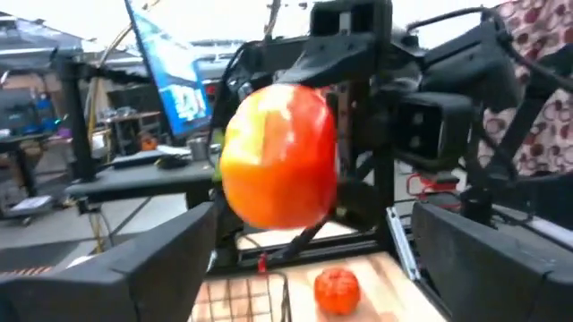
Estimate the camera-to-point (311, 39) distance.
21.7 cm.
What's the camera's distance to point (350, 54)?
19.0 cm.
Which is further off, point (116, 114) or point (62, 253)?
Point (116, 114).
